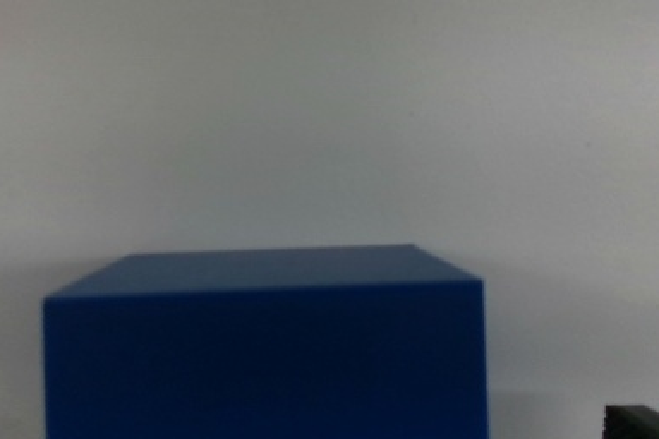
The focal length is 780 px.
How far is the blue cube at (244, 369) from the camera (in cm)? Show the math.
Real span ≈ 6.0 cm
Edges: (45, 369), (486, 369)
Apparent span = 486 − 45 = 441 px
Depth = focal length × real span ÷ apparent span = 780 × 6.0 ÷ 441 = 10.6 cm
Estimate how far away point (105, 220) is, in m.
0.14
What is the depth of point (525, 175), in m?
0.15
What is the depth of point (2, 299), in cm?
14.5
